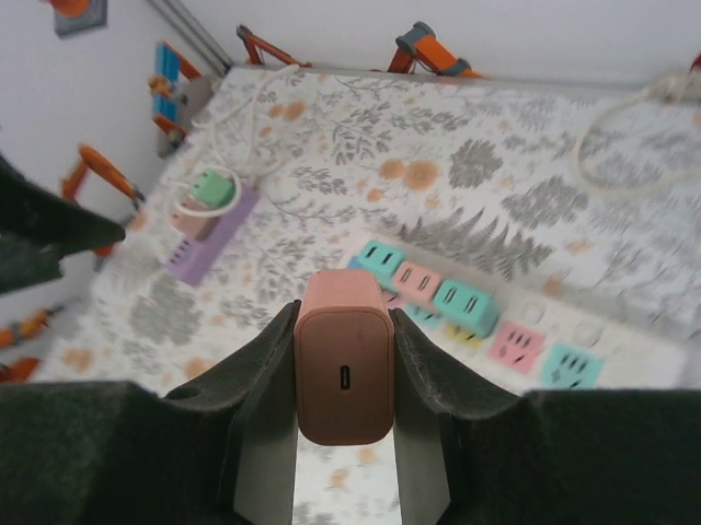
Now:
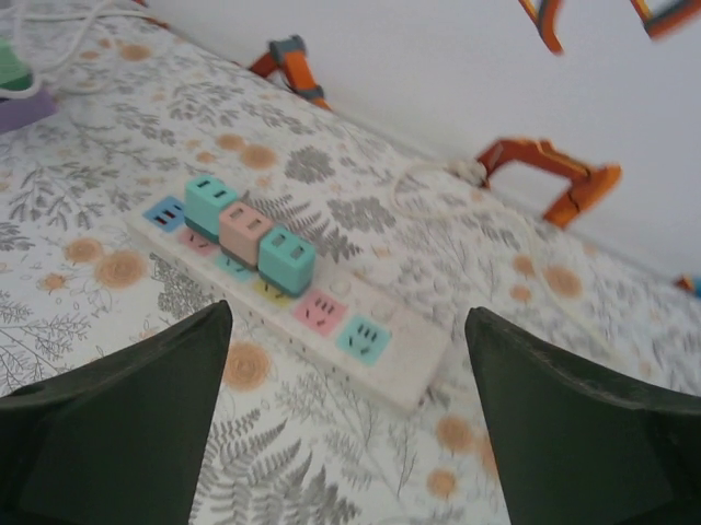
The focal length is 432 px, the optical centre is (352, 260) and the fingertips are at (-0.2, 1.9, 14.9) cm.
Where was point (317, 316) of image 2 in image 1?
[513, 353]
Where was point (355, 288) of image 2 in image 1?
[550, 311]
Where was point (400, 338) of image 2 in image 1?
[616, 363]
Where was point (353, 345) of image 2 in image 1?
[560, 379]
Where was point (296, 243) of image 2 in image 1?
[468, 293]
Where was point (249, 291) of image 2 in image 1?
[441, 337]
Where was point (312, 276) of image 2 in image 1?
[499, 310]
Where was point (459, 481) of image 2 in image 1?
out of view
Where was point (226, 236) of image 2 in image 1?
[404, 296]
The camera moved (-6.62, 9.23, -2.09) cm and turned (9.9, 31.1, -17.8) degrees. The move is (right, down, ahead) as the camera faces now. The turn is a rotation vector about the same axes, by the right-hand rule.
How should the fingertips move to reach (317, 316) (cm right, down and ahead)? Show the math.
Match in image 1: (513, 353)
Lens distortion: small
Without the rotation = (513, 353) rotated by (-9.9, -31.1, 17.8) degrees = (227, 441)
Disparity in y = 441 - 316 = 125 px
Pixels from centre = 441 - 260 = 181 px
Depth = (focal length × move down - pixels from centre × move ahead) / disparity = (432 × 9.23 - 181 × (-2.09)) / 125 = (3987.36 - (-378.29)) / 125 = 4365.65 / 125 = 34.9 cm
Right of the camera = (x - centre x) × depth / focal length = (317 - 352) × 34.9 / 432 = -2.8 cm
Down from the camera = (y - centre y) × depth / focal length = (316 - 260) × 34.9 / 432 = 4.5 cm
From the fingertips = (right, down, depth) - fingertips = (-2.8, 4.5, 34.9) - (-0.2, 1.9, 14.9) = (-2.6, 2.6, 20.0) cm
Between the fingers? no
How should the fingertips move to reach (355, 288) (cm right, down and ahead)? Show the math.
Match in image 1: (550, 311)
Lens distortion: small
Without the rotation = (550, 311) rotated by (-9.9, -31.1, 17.8) degrees = (273, 404)
Disparity in y = 404 - 288 = 116 px
Pixels from centre = 404 - 260 = 144 px
Depth = (focal length × move down - pixels from centre × move ahead) / disparity = (432 × 9.23 - 144 × (-2.09)) / 116 = (3987.36 - (-300.96)) / 116 = 4288.32 / 116 = 37.0 cm
Right of the camera = (x - centre x) × depth / focal length = (355 - 352) × 37.0 / 432 = 0.3 cm
Down from the camera = (y - centre y) × depth / focal length = (288 - 260) × 37.0 / 432 = 2.4 cm
From the fingertips = (right, down, depth) - fingertips = (0.3, 2.4, 37.0) - (-0.2, 1.9, 14.9) = (0.5, 0.5, 22.1) cm
Between the fingers? no
